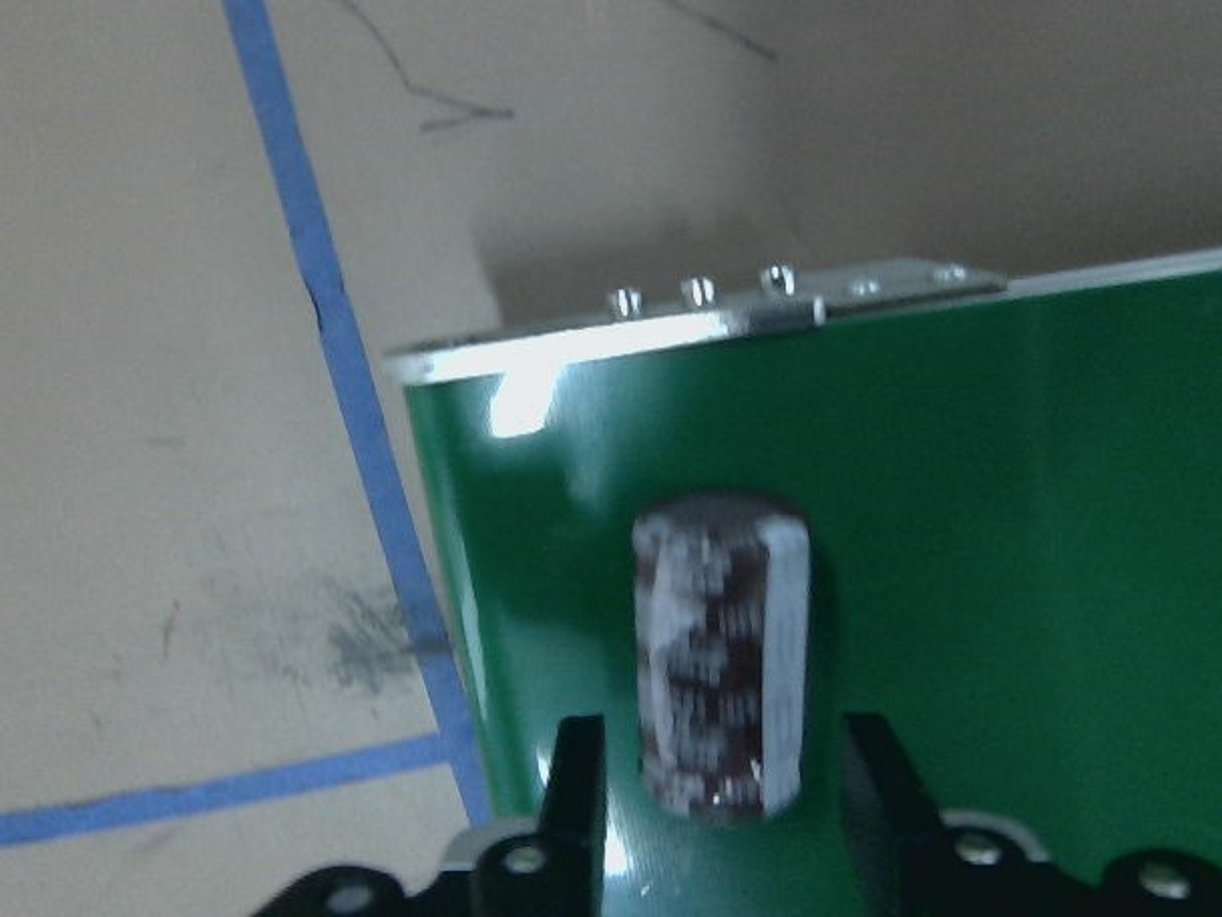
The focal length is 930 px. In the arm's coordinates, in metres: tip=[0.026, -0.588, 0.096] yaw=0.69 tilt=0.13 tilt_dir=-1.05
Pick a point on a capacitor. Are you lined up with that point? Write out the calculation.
Capacitor: at (720, 560)
Going straight down, the gripper lands at: (715, 717)
Gap right in the image ≈ 0.001 m
Gap up in the image ≈ 0.033 m
Image right, in the arm's axes = (cos(yaw), sin(yaw)) = (cos(0.69), sin(0.69)) = (0.771, 0.637)
Image up, in the arm's axes = (-sin(yaw), cos(yaw)) = (-0.637, 0.771)
Move = gap right · image right + gap up · image up = 0.001 · (0.771, 0.637) + 0.033 · (-0.637, 0.771) = (-0.020, 0.026) m
Target = tip + move = (0.026, -0.588) + (-0.020, 0.026) = (0.006, -0.562) m
Length of the move = √((-0.020)² + 0.026²) = 0.033 m
Lined up (within 0.02 m)? 0.033 ≥ 0.02, so no
